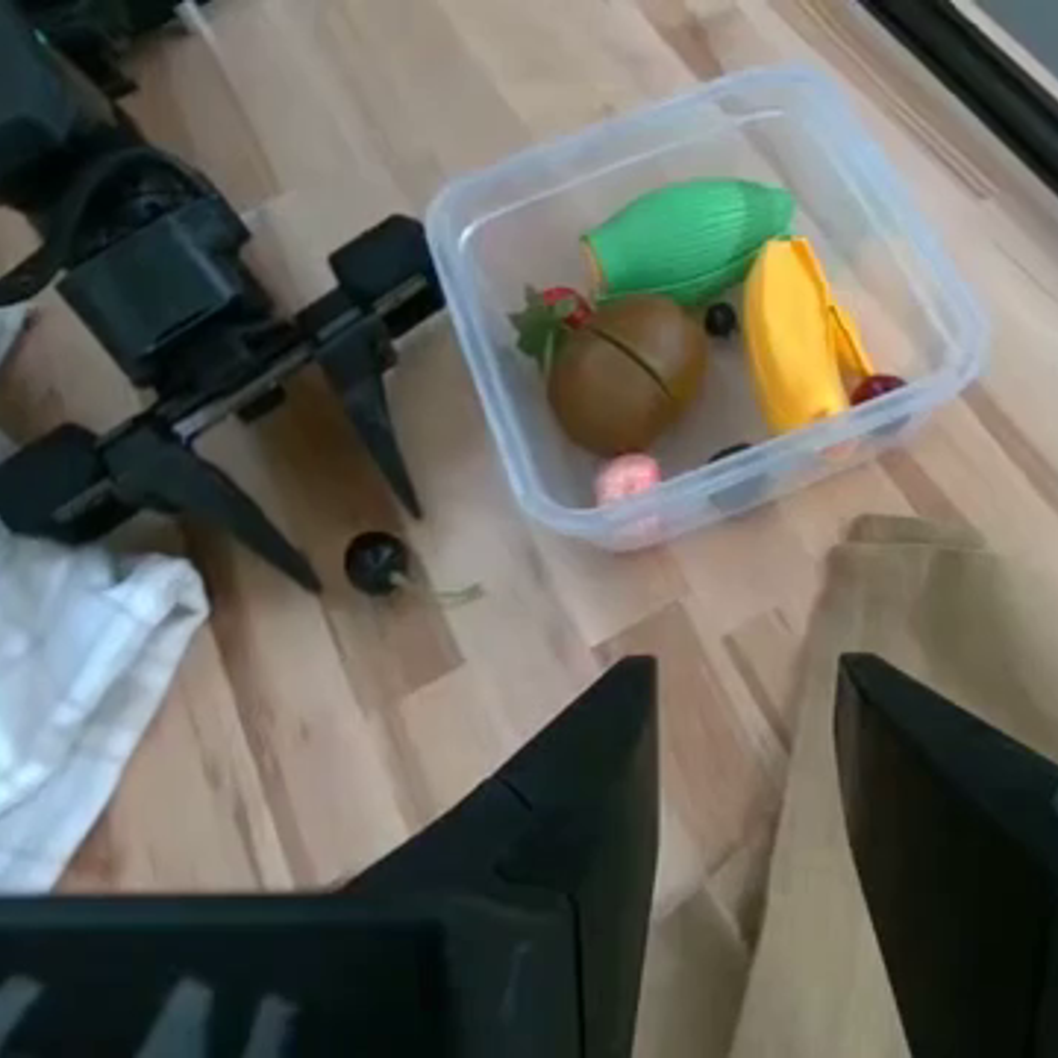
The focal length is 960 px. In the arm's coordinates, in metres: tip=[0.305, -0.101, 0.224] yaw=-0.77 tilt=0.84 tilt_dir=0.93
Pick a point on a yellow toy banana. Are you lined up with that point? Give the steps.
Yellow toy banana: at (797, 333)
Spot straight below the gripper: (797, 904)
Offset right in the picture ≈ 0.012 m
Offset up in the picture ≈ 0.198 m
Picture right, in the arm's axes = (cos(yaw), sin(yaw)) = (cos(-0.77), sin(-0.77)) = (0.718, -0.696)
Picture up, in the arm's axes = (-sin(yaw), cos(yaw)) = (0.696, 0.718)
Move = offset right × picture right + offset up × picture up = 0.012 × (0.718, -0.696) + 0.198 × (0.696, 0.718) = (0.146, 0.134) m
New position = tip + move = (0.305, -0.101) + (0.146, 0.134) = (0.451, 0.033) m
Distance to move = √(0.146² + 0.134²) = 0.198 m
Lined up (within 0.02 m)? 0.198 ≥ 0.02, so no
